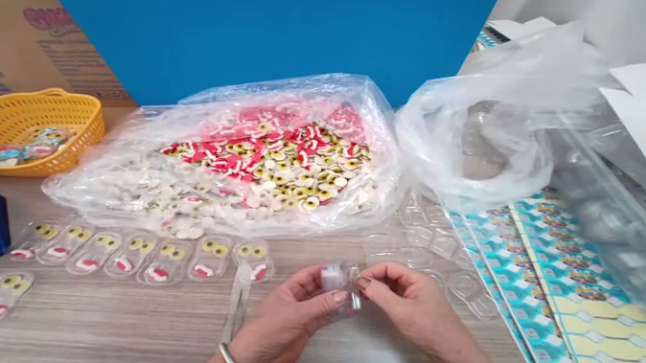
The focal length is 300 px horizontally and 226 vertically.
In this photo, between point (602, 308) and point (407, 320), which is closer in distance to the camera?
point (407, 320)

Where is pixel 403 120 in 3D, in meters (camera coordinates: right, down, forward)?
(0.119, -0.121, 0.441)

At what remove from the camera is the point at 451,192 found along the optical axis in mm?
479

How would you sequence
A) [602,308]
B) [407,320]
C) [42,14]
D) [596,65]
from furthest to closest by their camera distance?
[596,65] > [42,14] > [602,308] > [407,320]

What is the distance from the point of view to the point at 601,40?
78.1 cm

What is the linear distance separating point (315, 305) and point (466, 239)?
0.922ft

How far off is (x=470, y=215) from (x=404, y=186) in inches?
4.78

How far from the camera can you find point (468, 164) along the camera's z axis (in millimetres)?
594

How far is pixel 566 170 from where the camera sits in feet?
1.66

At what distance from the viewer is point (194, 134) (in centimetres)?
54.4

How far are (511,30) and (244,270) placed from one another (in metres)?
1.19

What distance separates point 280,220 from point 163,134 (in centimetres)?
30.8

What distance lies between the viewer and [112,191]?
47.9 cm

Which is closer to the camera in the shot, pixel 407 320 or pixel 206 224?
pixel 407 320

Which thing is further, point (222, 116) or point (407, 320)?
point (222, 116)

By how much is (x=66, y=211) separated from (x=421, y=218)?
56.5cm

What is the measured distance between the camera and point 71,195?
44.4 centimetres

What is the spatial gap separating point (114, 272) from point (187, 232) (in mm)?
114

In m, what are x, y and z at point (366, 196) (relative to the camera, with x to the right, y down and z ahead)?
(0.067, 0.030, 0.466)

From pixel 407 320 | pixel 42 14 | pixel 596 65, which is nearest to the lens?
pixel 407 320

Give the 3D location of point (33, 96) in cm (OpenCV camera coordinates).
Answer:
(-56.0, -21.9, 54.9)

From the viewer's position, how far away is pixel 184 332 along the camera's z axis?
37.2 centimetres

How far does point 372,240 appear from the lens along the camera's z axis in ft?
1.52
